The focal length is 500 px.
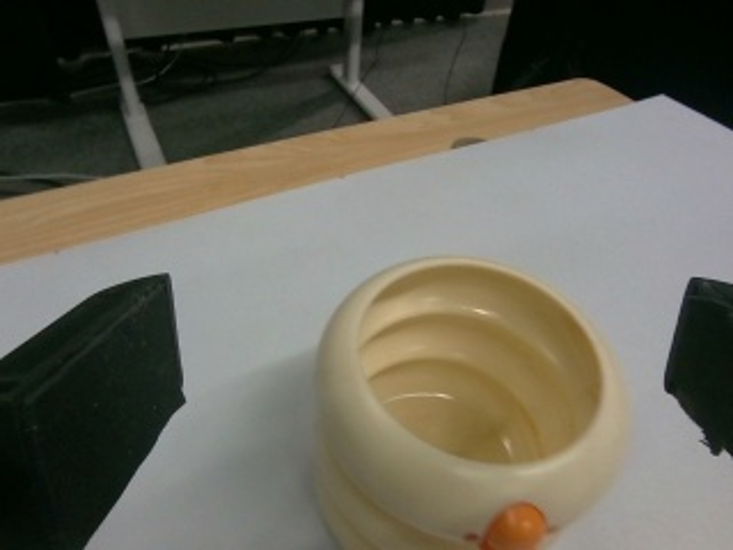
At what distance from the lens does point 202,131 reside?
1.55 meters

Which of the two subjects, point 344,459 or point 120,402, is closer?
point 120,402

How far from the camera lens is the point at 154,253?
0.31m

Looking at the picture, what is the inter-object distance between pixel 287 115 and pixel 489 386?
1.57 metres

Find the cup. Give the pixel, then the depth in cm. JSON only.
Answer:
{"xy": [470, 397], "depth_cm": 24.0}

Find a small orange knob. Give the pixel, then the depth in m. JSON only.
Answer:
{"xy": [514, 525], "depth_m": 0.127}

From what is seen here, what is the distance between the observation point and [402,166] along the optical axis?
0.40 m

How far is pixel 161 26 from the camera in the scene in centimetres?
146.7

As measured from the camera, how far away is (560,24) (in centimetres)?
132.3

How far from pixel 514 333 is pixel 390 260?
0.14 metres

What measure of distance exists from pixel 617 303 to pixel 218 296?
24.7 centimetres

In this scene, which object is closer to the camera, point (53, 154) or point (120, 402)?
point (120, 402)

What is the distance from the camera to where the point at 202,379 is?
0.834 feet

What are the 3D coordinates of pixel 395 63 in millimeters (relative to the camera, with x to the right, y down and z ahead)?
(117, -863, 2019)

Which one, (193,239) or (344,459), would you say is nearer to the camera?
(344,459)

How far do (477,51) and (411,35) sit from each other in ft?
1.01

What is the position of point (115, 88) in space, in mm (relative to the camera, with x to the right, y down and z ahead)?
(-858, -639, 1708)

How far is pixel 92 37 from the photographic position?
1639 millimetres

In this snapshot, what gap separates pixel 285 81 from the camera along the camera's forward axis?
5.968 ft
